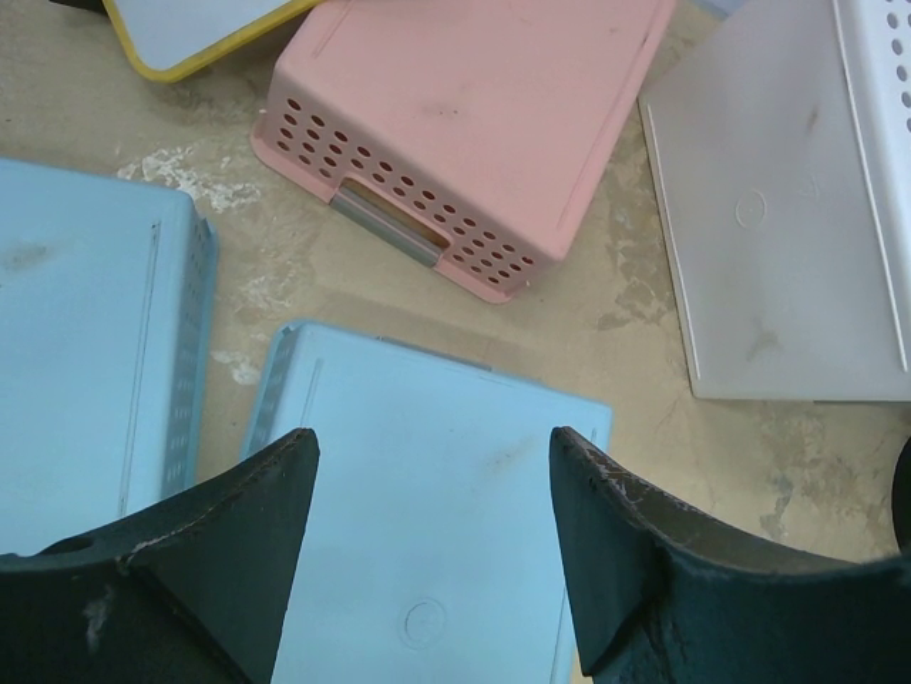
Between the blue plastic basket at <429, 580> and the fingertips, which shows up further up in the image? the fingertips
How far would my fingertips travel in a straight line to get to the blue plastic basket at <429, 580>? approximately 6.4 inches
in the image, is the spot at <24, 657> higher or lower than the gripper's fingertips lower
